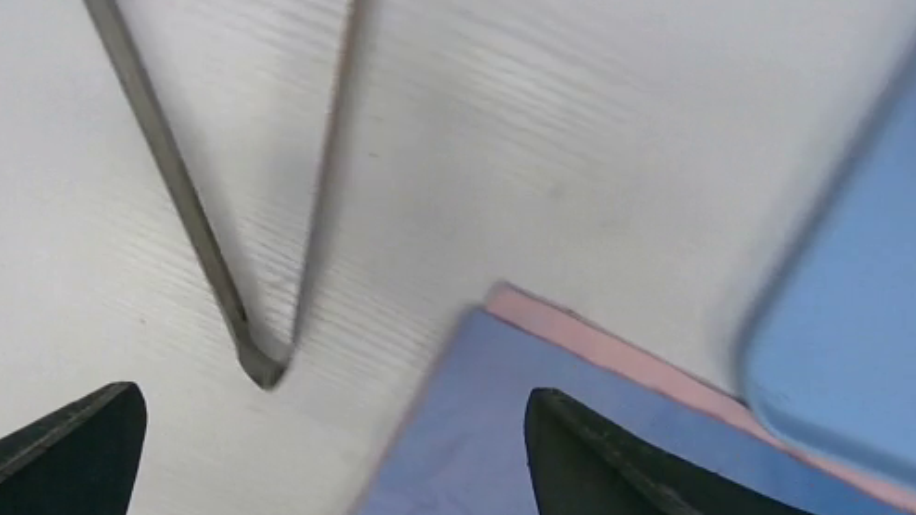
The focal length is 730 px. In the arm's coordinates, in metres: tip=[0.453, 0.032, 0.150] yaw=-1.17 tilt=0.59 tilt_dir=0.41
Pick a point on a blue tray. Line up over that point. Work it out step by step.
Blue tray: pixel (853, 352)
Where the gripper would land: (349, 266)
Gap right in the picture ≈ 0.186 m
Gap up in the picture ≈ -0.029 m
Picture right, in the arm's axes = (cos(yaw), sin(yaw)) = (cos(-1.17), sin(-1.17)) = (0.390, -0.921)
Picture up, in the arm's axes = (-sin(yaw), cos(yaw)) = (0.921, 0.390)
Move = gap right × picture right + gap up × picture up = 0.186 × (0.390, -0.921) + (-0.029) × (0.921, 0.390) = (0.046, -0.183) m
Goal = tip + move = (0.453, 0.032) + (0.046, -0.183) = (0.499, -0.151) m
Distance to move = √(0.046² + (-0.183)²) = 0.189 m
Already lined up (within 0.02 m)? 0.189 ≥ 0.02, so no
